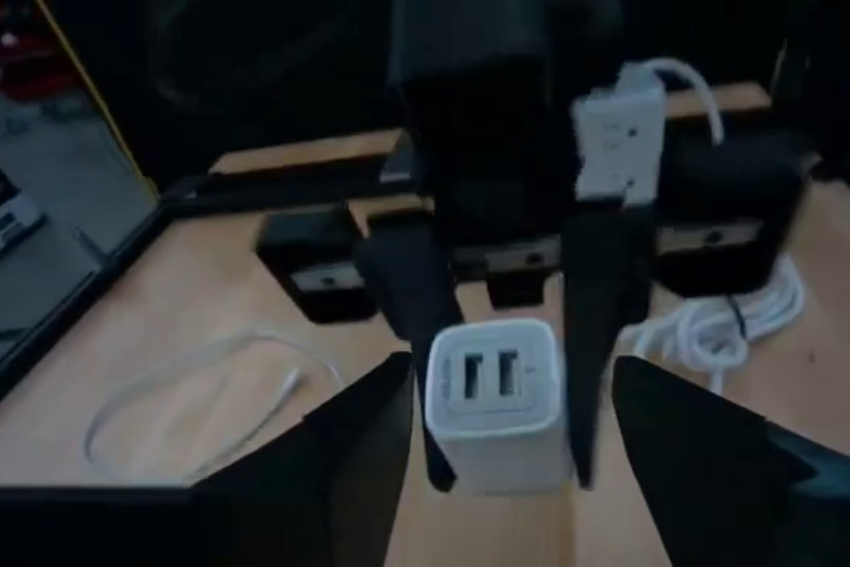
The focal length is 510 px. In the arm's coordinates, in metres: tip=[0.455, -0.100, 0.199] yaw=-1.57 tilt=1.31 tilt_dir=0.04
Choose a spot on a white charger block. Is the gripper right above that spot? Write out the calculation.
White charger block: at (496, 419)
Spot straight below the gripper: (515, 413)
Error right in the image: about -0.005 m
Error up in the image: about -0.001 m
Image right, in the arm's axes = (cos(yaw), sin(yaw)) = (cos(-1.57), sin(-1.57)) = (0.001, -1.000)
Image up, in the arm's axes = (-sin(yaw), cos(yaw)) = (1.000, 0.001)
Move = error right * image right + error up * image up = -0.005 * (0.001, -1.000) + (-0.001) * (1.000, 0.001) = (-0.001, 0.005) m
Goal = tip + move = (0.455, -0.100) + (-0.001, 0.005) = (0.454, -0.095) m
Length of the move = sqrt((-0.001)^2 + 0.005^2) = 0.005 m
Lined up (within 0.02 m)? 0.005 < 0.02, so yes
